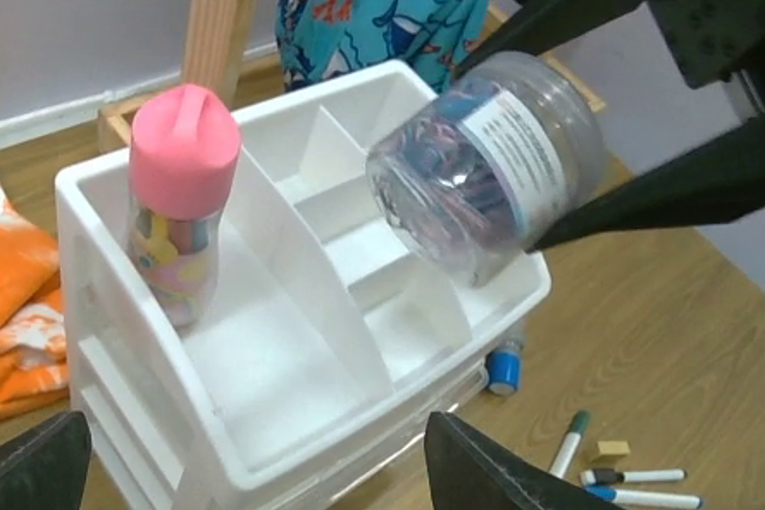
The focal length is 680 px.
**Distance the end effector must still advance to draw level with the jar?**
8.9 centimetres.

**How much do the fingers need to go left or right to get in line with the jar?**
6.7 centimetres right.

